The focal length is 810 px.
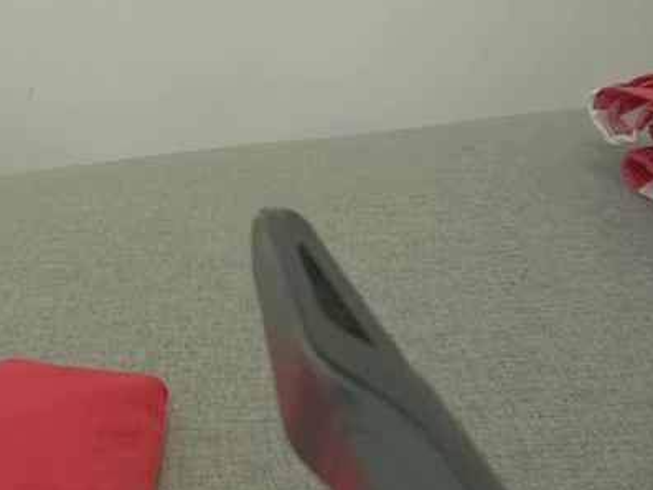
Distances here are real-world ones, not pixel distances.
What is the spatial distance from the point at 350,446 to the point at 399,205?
0.335 m

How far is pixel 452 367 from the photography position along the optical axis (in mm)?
307

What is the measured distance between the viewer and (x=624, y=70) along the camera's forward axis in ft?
2.306

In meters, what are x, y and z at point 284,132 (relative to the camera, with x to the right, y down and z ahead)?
(-0.036, -0.094, 0.686)

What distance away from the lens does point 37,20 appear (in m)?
0.612

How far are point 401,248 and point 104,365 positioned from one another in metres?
0.143

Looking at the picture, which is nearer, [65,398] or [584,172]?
[65,398]

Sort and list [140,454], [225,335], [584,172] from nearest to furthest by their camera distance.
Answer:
[140,454] → [225,335] → [584,172]

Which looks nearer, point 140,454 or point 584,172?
point 140,454

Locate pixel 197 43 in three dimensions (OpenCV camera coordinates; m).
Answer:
(-0.103, -0.162, 0.642)

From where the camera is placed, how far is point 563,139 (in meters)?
0.482

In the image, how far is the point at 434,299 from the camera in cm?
34.0

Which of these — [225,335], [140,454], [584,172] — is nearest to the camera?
[140,454]

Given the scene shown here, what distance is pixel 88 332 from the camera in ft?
1.051

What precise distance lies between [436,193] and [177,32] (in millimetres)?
307

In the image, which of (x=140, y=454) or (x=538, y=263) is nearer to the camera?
(x=140, y=454)

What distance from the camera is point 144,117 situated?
66.2 cm

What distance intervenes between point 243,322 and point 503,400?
9.8 centimetres

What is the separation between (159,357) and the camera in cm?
30.8

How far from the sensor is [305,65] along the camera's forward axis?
0.663 metres

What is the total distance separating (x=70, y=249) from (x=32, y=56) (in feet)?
1.022

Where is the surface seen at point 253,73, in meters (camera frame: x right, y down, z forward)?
(-0.060, -0.139, 0.659)

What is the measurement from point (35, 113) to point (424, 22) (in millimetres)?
320
